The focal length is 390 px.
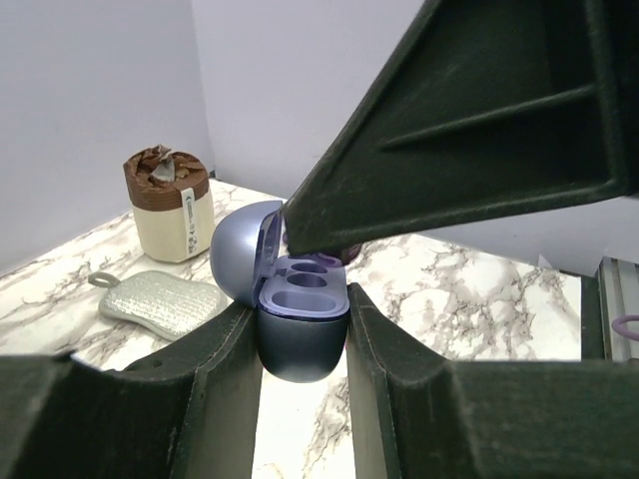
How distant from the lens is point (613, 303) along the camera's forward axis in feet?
1.624

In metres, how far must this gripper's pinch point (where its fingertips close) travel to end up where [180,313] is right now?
0.347

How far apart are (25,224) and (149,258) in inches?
7.19

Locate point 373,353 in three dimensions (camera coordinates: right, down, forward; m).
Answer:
(0.011, 0.023, 0.081)

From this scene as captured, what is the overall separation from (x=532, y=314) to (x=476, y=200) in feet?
1.466

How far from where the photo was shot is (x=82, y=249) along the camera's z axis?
0.592 metres

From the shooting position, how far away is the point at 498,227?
0.620 metres

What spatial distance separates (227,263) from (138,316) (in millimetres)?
401

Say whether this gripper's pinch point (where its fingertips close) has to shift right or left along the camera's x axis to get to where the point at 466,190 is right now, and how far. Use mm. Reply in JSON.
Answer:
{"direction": "right", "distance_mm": 44}

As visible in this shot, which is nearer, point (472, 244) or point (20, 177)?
point (20, 177)

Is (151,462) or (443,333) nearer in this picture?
(151,462)

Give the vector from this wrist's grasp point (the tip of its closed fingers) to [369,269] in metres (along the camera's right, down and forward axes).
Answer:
(0.074, 0.017, 0.404)

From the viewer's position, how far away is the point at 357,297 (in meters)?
0.124

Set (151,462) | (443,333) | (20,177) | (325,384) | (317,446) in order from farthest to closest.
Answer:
(20,177)
(443,333)
(325,384)
(317,446)
(151,462)

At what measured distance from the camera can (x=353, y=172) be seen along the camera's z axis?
0.346ft

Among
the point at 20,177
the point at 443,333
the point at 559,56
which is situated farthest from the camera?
the point at 20,177

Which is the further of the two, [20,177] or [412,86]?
[20,177]

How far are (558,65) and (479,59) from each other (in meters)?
0.017

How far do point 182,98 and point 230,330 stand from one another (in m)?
0.743

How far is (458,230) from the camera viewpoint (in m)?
0.649

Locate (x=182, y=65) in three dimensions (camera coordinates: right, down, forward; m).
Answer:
(-0.257, -0.328, 0.711)

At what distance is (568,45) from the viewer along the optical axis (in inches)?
3.27

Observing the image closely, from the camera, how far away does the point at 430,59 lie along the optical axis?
9.5cm

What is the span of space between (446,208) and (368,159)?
0.024m

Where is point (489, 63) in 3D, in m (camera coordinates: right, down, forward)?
(0.040, -0.043, 0.091)

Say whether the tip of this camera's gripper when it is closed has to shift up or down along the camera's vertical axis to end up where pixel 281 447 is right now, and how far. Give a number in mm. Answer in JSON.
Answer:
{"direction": "down", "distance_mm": 158}

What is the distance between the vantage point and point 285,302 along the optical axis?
11.6 centimetres
